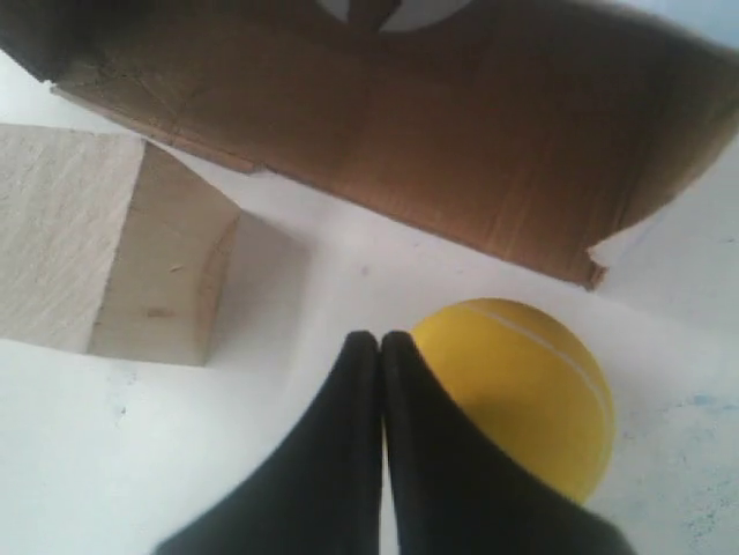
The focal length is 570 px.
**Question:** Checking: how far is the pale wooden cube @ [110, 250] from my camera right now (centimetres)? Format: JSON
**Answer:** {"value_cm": 15.9}

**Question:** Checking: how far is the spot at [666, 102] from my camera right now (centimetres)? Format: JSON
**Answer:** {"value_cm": 19.3}

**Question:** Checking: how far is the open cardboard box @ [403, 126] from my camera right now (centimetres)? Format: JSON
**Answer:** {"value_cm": 21.1}

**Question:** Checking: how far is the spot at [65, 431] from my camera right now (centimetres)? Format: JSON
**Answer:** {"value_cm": 21.0}

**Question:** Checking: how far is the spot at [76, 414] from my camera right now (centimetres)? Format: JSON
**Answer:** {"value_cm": 21.1}

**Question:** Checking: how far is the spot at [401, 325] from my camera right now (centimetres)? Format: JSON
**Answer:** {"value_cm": 19.5}

